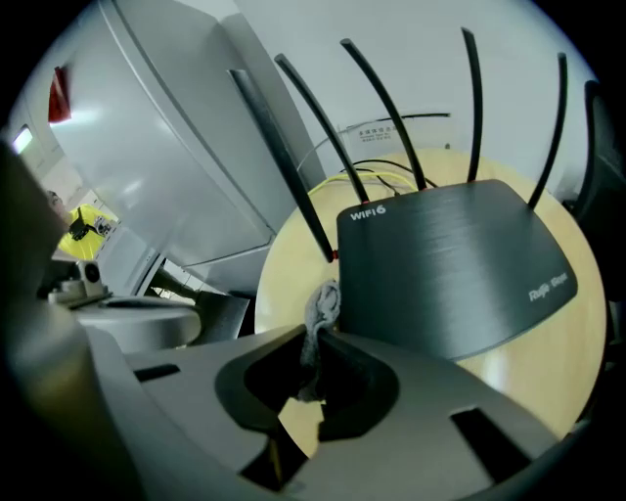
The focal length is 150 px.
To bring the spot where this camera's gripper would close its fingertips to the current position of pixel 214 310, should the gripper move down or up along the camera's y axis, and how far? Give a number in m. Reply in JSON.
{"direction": "down", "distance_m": 0.234}

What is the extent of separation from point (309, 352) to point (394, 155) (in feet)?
1.463

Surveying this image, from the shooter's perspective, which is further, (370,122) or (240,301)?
(240,301)

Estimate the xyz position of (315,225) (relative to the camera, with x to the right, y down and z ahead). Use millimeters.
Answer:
(3, -21, 140)

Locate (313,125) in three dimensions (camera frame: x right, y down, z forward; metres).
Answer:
(0.004, -0.362, 0.364)

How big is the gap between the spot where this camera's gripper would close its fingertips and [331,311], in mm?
22

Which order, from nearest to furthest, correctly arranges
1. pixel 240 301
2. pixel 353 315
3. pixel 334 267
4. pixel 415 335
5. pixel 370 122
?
pixel 415 335 < pixel 353 315 < pixel 334 267 < pixel 370 122 < pixel 240 301

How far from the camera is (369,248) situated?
136 mm

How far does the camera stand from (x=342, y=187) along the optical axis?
30.1cm

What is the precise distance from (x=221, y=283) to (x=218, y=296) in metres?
0.104

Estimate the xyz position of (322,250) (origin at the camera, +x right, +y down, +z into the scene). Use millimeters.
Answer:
(11, 2, 160)

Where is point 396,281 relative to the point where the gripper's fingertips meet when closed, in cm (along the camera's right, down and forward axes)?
(7.4, -2.6, 0.0)

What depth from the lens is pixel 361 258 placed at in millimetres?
132

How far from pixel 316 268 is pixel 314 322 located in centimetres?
10.2

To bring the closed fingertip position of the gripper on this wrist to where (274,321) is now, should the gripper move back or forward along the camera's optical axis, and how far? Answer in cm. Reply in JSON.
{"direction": "forward", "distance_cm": 7.0}

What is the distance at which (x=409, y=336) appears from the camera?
0.265 ft

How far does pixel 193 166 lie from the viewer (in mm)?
188

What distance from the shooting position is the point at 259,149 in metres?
0.389

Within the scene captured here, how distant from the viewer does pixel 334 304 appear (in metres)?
0.114

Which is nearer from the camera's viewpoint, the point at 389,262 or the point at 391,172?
the point at 389,262

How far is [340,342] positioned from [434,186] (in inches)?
10.13

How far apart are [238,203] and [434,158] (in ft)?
1.473

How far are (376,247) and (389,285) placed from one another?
0.040 m

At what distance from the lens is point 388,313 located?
0.096 metres

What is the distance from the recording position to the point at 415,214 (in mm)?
135

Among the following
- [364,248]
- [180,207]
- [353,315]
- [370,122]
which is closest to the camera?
[353,315]
